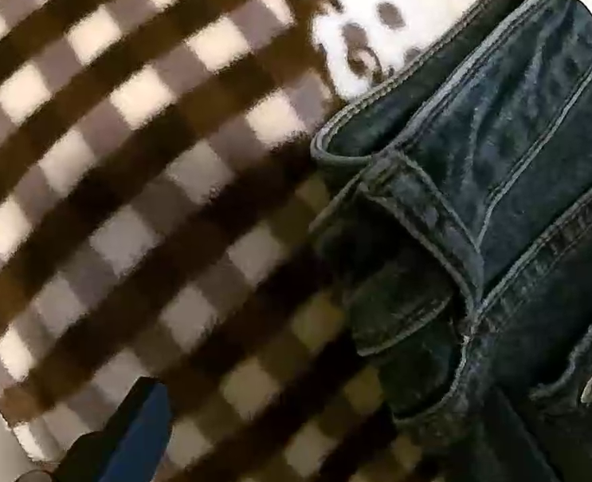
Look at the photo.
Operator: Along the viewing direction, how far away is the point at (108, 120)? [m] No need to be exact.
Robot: 0.13 m
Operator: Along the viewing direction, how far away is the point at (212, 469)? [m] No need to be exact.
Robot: 0.14 m
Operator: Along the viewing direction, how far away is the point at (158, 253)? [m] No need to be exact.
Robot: 0.14 m
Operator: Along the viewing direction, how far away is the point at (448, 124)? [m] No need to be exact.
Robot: 0.11 m
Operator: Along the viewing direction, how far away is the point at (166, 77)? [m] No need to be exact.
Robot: 0.14 m
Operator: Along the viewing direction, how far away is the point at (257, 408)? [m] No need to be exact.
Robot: 0.14 m
